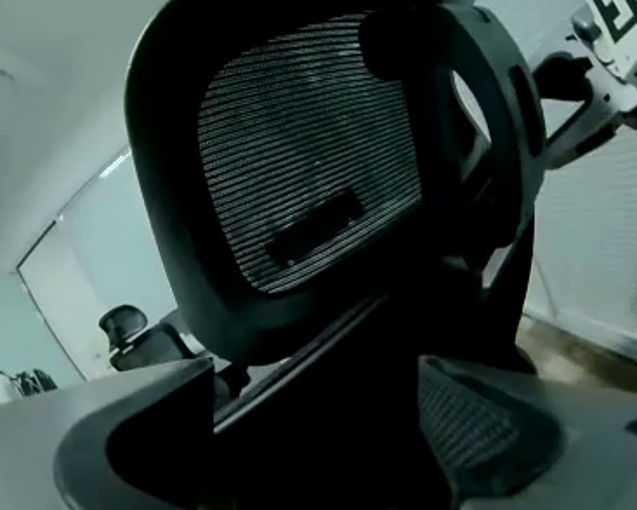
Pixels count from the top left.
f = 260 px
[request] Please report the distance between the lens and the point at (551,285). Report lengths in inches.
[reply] 36.4
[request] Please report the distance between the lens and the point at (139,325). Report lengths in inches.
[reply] 50.7
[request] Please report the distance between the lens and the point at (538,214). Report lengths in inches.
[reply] 31.1
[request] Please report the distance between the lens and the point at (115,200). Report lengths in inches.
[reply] 77.8
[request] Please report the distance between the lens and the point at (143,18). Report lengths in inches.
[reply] 67.3
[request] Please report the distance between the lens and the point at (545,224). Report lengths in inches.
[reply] 30.9
